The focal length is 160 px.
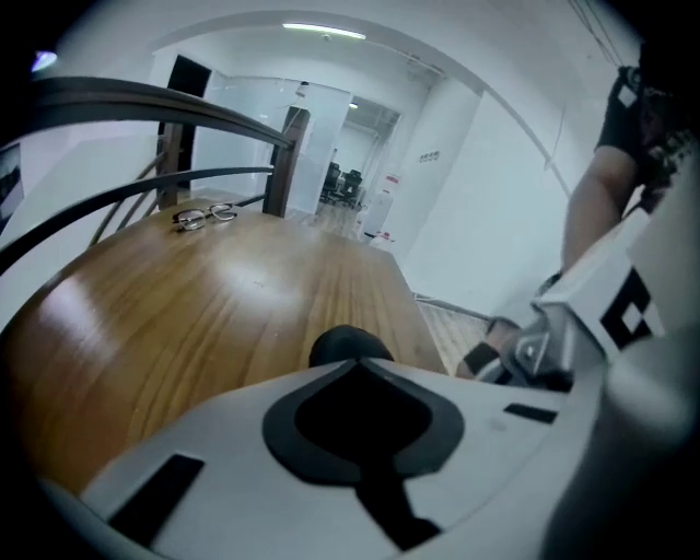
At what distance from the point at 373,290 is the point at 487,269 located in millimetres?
2063

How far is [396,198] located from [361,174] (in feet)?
10.248

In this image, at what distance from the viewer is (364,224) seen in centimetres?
257.5

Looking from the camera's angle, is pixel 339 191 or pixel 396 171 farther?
pixel 339 191

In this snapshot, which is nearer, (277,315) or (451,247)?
(277,315)

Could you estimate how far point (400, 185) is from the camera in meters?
2.173

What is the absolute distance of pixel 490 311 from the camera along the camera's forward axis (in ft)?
6.740

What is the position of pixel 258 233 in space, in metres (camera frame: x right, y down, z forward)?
(-0.190, -0.091, 0.301)

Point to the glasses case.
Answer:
(348, 341)

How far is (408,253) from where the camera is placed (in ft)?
4.969

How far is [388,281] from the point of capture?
333 mm

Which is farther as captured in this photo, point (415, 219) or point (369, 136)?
point (369, 136)

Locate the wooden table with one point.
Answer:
(197, 318)

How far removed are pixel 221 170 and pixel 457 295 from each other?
7.743ft

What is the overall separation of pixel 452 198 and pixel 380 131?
174.94 inches

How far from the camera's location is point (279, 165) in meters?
0.974

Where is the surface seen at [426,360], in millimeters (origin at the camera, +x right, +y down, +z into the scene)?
(95, 107, 192)

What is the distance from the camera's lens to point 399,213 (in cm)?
195.5

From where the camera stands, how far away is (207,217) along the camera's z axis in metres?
0.276
